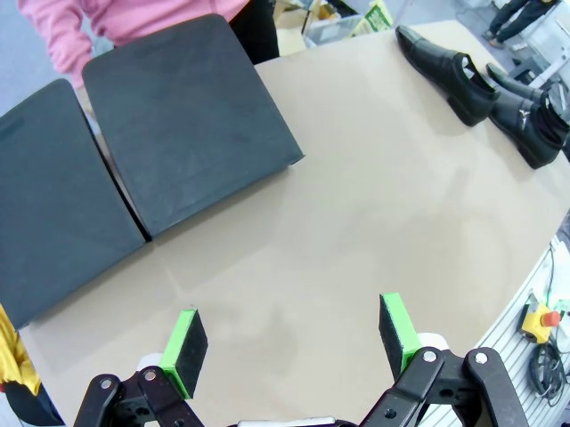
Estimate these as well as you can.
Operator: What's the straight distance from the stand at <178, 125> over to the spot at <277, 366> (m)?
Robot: 0.321 m
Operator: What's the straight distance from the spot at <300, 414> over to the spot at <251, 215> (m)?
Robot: 0.273 m
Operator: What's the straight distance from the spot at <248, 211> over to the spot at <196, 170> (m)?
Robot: 0.100 m
